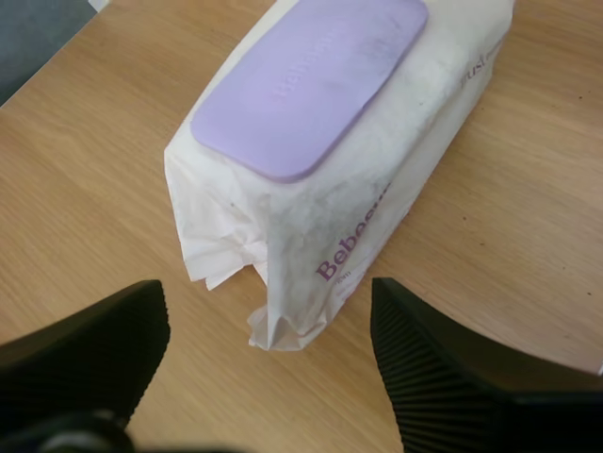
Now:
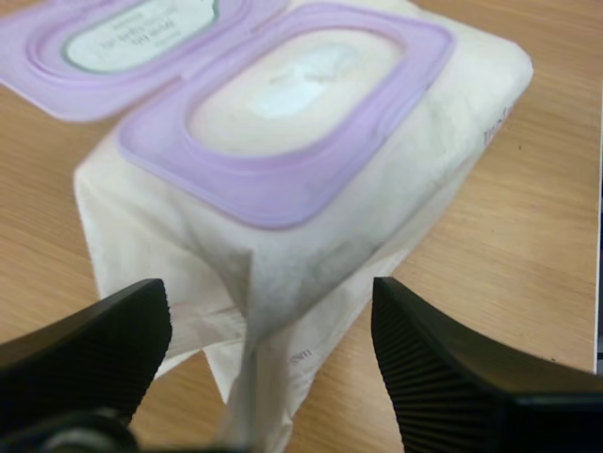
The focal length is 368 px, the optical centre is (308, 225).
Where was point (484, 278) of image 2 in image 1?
[541, 215]
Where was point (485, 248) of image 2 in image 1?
[552, 191]
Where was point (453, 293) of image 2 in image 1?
[506, 222]
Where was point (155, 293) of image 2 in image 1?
on the gripper
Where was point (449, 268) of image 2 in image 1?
[509, 201]
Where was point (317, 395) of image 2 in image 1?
[372, 269]
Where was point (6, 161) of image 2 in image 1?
[201, 88]
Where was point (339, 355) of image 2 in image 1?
[395, 246]
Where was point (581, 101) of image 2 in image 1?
out of view
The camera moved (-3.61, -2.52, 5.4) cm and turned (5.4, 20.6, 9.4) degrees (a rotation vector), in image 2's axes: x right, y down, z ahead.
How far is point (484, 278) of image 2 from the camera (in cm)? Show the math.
In image 1: (541, 215)
Lens distortion: small
Without the rotation = (541, 215) rotated by (-5.4, -20.6, -9.4) degrees = (383, 226)
Shift in x = 383 - 484 = -101 px
Pixels from centre = 383 - 308 = 75 px
Depth = (focal length · move right - pixels from centre · move ahead) / shift = (368 · (-3.61) - 75 · 5.4) / (-101) = (-1328.48 - 405) / (-101) = -1733.48 / (-101) = 17.2 cm
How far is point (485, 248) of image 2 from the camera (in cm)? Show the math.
In image 1: (552, 191)
Lens distortion: small
Without the rotation = (552, 191) rotated by (-5.4, -20.6, -9.4) degrees = (387, 205)
Shift in x = 387 - 485 = -98 px
Pixels from centre = 387 - 308 = 79 px
Depth = (focal length · move right - pixels from centre · move ahead) / shift = (368 · (-3.61) - 79 · 5.4) / (-98) = (-1328.48 - 426.6) / (-98) = -1755.08 / (-98) = 17.9 cm
